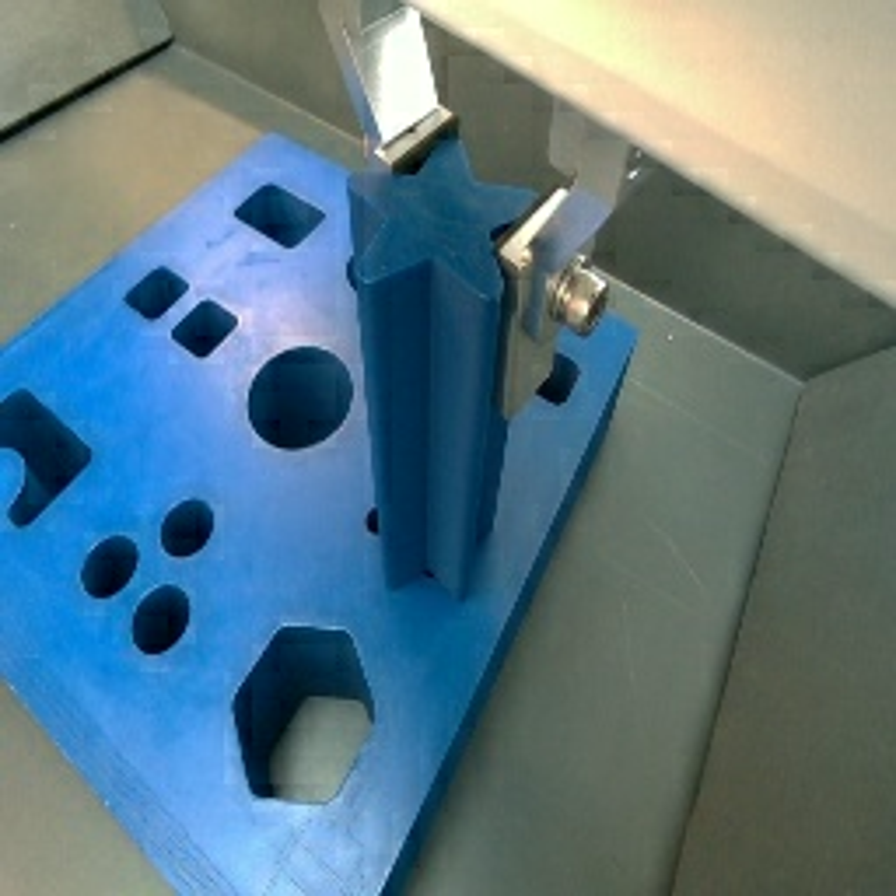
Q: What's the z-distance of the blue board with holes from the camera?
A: 0.190 m from the camera.
